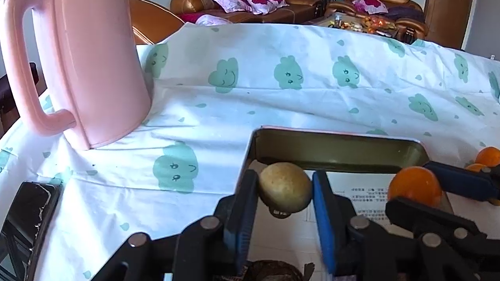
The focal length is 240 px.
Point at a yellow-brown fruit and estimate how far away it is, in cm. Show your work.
Position in the image: (285, 187)
Opposite edges: (269, 165), (301, 211)
Span in pixels = √((301 - 269)² + (211 - 165)²) = 56 px
Physical span ≈ 2.7 cm
Depth = focal length × physical span / span in pixels = 240 × 2.7 / 56 = 11.6 cm
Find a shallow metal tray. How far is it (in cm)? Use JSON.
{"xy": [339, 148], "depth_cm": 20.4}
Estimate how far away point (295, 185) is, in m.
0.11
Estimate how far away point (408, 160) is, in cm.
19.8
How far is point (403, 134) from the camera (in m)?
0.27
